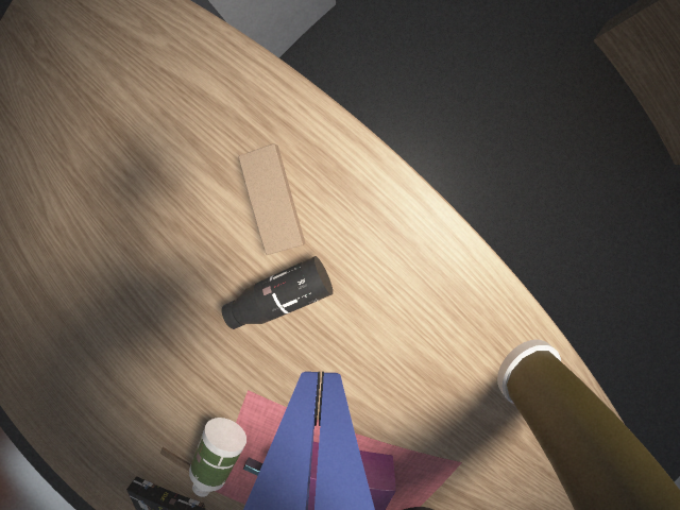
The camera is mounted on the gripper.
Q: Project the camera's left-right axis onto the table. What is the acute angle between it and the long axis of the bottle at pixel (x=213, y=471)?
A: 63°
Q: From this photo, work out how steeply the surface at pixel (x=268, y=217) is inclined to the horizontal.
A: 0°
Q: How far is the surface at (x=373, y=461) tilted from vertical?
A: 0°
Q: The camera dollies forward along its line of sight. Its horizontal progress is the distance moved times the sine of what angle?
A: 11°
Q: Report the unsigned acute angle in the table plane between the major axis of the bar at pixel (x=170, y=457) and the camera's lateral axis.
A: 30°
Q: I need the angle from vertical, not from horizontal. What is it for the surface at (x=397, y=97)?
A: 90°
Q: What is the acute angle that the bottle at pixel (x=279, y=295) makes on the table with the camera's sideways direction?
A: 25°
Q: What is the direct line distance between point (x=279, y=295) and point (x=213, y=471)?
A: 11 inches
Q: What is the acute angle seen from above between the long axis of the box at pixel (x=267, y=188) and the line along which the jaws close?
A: 72°
